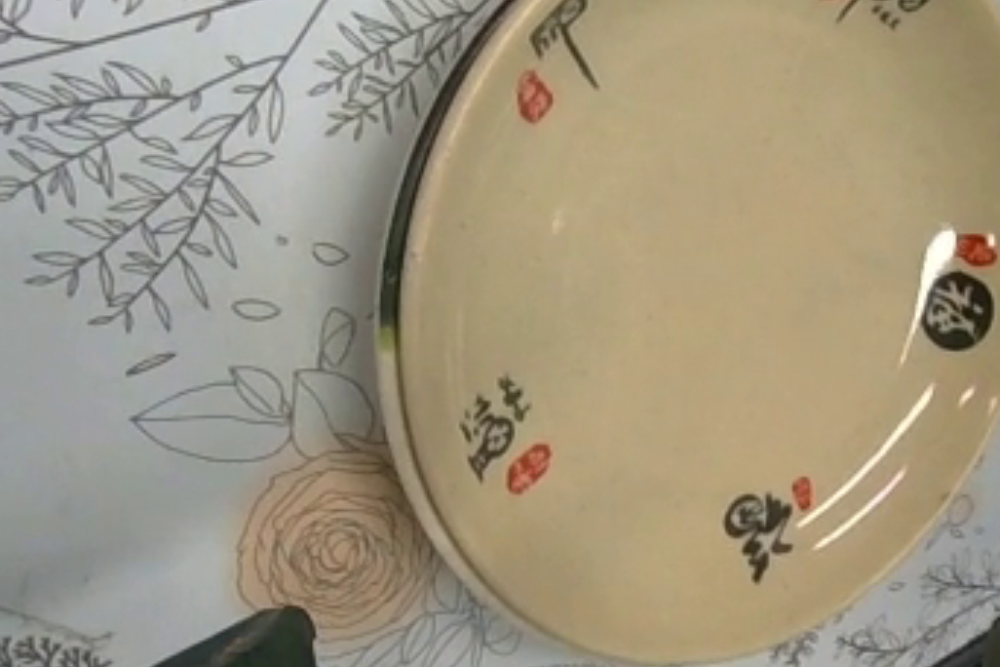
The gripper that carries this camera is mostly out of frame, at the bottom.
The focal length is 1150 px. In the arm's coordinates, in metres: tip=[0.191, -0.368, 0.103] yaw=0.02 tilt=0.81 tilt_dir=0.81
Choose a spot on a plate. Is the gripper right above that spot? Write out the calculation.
Plate: at (717, 255)
Where the gripper would land: (436, 509)
Offset right in the image ≈ 0.071 m
Offset up in the image ≈ 0.037 m
Image right, in the arm's axes = (cos(yaw), sin(yaw)) = (cos(0.02), sin(0.02)) = (1.000, 0.020)
Image up, in the arm's axes = (-sin(yaw), cos(yaw)) = (-0.020, 1.000)
Move = offset right * image right + offset up * image up = 0.071 * (1.000, 0.020) + 0.037 * (-0.020, 1.000) = (0.070, 0.038) m
New position = tip + move = (0.191, -0.368) + (0.070, 0.038) = (0.261, -0.330) m
Distance to move = sqrt(0.070^2 + 0.038^2) = 0.080 m
Lined up (within 0.02 m)? 0.080 >= 0.02, so no
